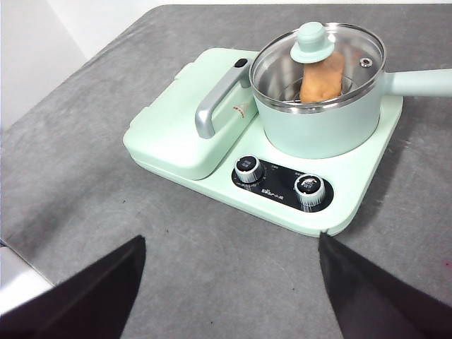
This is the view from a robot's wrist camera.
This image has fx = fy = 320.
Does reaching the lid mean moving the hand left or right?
right
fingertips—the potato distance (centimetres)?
30.3
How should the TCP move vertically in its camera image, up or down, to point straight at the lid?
up
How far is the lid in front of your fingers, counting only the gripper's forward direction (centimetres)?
27.3
